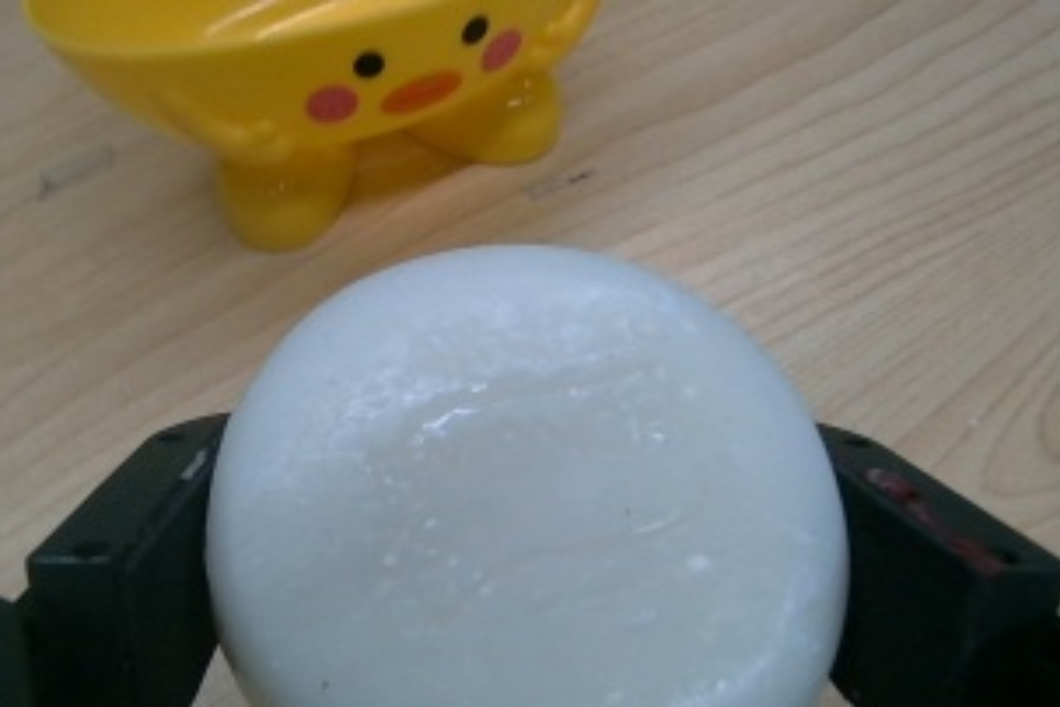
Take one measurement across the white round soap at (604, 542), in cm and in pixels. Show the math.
Physical span ~ 6.4 cm
Edges: (211, 542), (844, 542)
Span in pixels = 844 - 211 = 633 px
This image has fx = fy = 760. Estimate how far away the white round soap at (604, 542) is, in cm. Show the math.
Depth = focal length * physical span / span in pixels = 760 * 6.4 / 633 = 7.7 cm
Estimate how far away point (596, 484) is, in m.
0.074
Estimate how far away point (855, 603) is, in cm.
8.0
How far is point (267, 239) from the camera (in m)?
0.177
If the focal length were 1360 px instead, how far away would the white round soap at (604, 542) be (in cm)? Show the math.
Depth = focal length * physical span / span in pixels = 1360 * 6.4 / 633 = 13.8 cm
